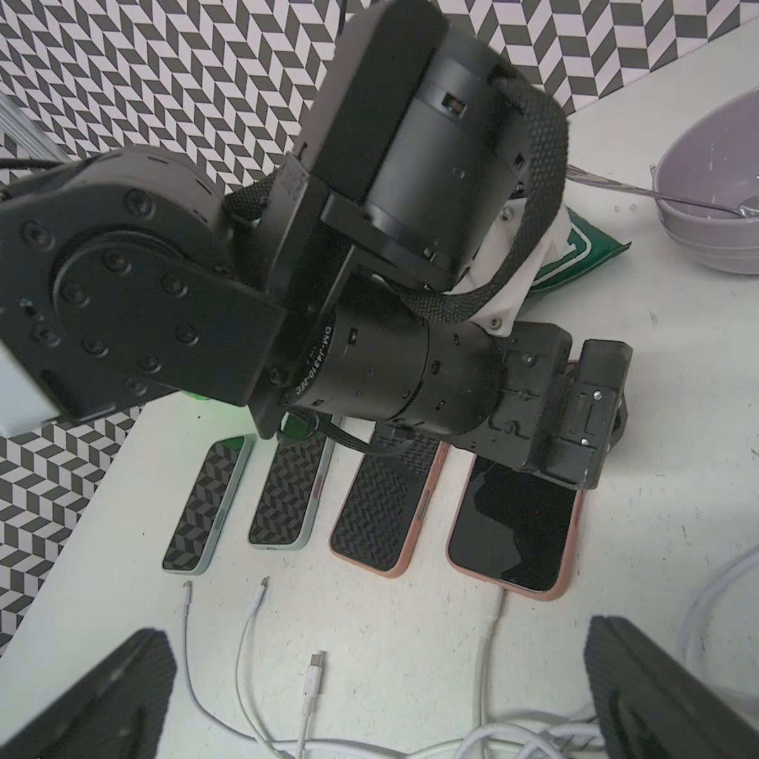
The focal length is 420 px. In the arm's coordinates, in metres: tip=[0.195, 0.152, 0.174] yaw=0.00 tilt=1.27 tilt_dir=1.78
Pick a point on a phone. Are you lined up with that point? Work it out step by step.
Phone: at (515, 525)
Where the gripper would land, going straight down: (538, 727)
Error right in the image ≈ 0.015 m, ignoring height (the point only appears left of the landing spot because of the viewpoint)
Error up in the image ≈ 0.088 m
Image right, in the arm's axes = (cos(yaw), sin(yaw)) = (cos(0.00), sin(0.00)) = (1.000, 0.000)
Image up, in the arm's axes = (-sin(yaw), cos(yaw)) = (0.000, 1.000)
Move = error right × image right + error up × image up = 0.015 × (1.000, 0.000) + 0.088 × (0.000, 1.000) = (0.015, 0.088) m
Target = tip + move = (0.195, 0.152) + (0.015, 0.088) = (0.210, 0.240) m
Length of the move = √(0.015² + 0.088²) = 0.089 m
Lined up (within 0.02 m)? 0.089 ≥ 0.02, so no
